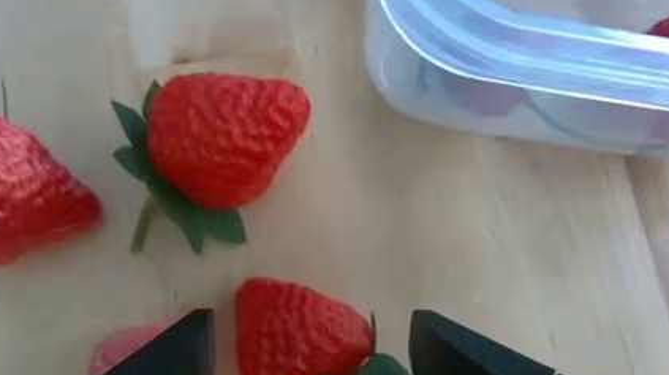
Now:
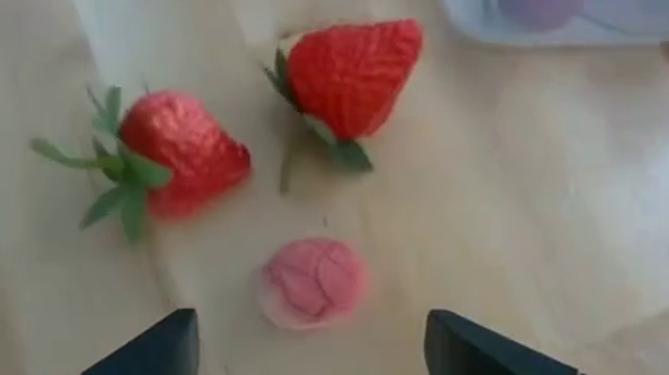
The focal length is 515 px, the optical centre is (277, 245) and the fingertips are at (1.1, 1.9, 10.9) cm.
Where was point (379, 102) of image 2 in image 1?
[244, 178]
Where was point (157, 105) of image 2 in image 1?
out of view
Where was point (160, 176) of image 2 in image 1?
out of view
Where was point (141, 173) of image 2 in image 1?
out of view
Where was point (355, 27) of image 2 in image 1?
[228, 81]
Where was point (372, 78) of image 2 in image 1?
[235, 151]
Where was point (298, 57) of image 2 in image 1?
[157, 105]
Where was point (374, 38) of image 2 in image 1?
[244, 102]
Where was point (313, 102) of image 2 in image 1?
[164, 163]
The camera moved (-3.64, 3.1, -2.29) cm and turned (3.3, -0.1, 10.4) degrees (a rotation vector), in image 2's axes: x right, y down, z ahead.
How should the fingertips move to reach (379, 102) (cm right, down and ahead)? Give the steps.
Same point in image 1: (244, 178)
Lens distortion: small
With the camera's turn undone = (244, 178) rotated by (-3.3, 0.1, -10.4) degrees = (236, 215)
Shift in x = 236 − 379 = -143 px
Pixels from centre = 236 − 277 = -41 px
Depth = (focal length × move right − pixels from centre × move ahead) ÷ shift = (515 × (-3.64) − (-41) × (-2.29)) ÷ (-143) = (-1874.6 − 93.89) ÷ (-143) = -1968.49 ÷ (-143) = 13.8 cm
Right of the camera = (x − centre x) × depth ÷ focal length = (379 − 277) × 13.8 ÷ 515 = 2.7 cm
Down from the camera = (y − centre y) × depth ÷ focal length = (102 − 245) × 13.8 ÷ 515 = -3.8 cm
From the fingertips = (right, down, depth) − fingertips = (2.7, -3.8, 13.8) − (1.1, 1.9, 10.9) = (1.6, -5.7, 2.9) cm
Between the fingers? no
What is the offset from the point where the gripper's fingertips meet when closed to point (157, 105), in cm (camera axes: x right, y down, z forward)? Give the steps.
Same point in image 1: out of view, so can't triangulate
Depth ≈ 12.7 cm
Right of the camera = (x − centre x) × depth ÷ focal length = (157 − 277) × 12.7 ÷ 515 = -3.0 cm
Down from the camera = (y − centre y) × depth ÷ focal length = (105 − 245) × 12.7 ÷ 515 = -3.5 cm
From the fingertips = (right, down, depth) − fingertips = (-3.0, -3.5, 12.7) − (1.1, 1.9, 10.9) = (-4.1, -5.4, 1.8) cm
Between the fingers? no
